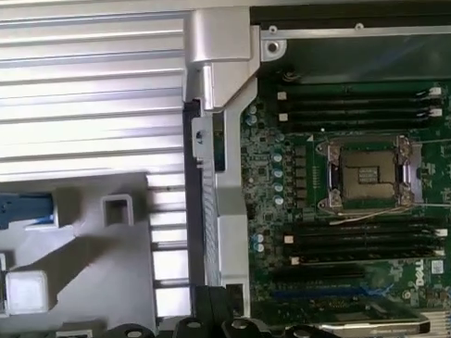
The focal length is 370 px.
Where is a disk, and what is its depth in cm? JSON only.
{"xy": [8, 211], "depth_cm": 25.0}
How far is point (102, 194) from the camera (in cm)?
37.1
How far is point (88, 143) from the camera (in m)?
0.375
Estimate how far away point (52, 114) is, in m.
0.375
